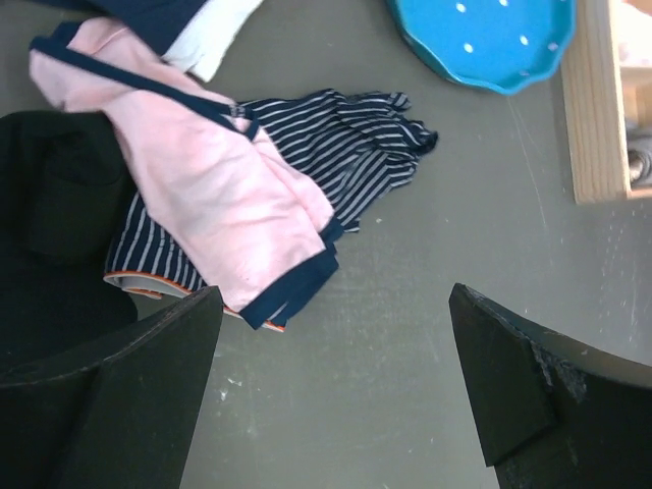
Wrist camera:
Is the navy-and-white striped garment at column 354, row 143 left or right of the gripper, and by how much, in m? 0.013 m right.
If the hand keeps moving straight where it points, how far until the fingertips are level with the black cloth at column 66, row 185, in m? 0.049 m.
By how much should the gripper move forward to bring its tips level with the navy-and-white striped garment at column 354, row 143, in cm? 15.1 cm.
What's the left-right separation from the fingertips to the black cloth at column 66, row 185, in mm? 118 mm left.
